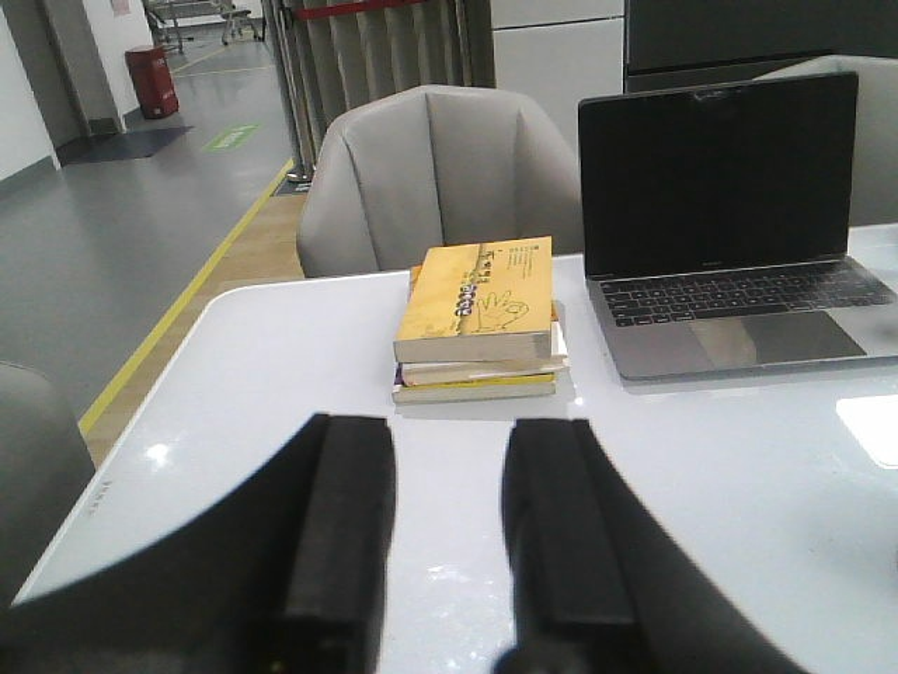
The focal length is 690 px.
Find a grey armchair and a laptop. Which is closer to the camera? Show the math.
Grey armchair: pixel (425, 167), depth ≈ 115.1 cm
Laptop: pixel (721, 273), depth ≈ 79.4 cm
Depths: 79.4 < 115.1
Closer to the camera: laptop
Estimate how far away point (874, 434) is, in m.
0.550
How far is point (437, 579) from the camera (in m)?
0.472
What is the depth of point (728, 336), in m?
0.679
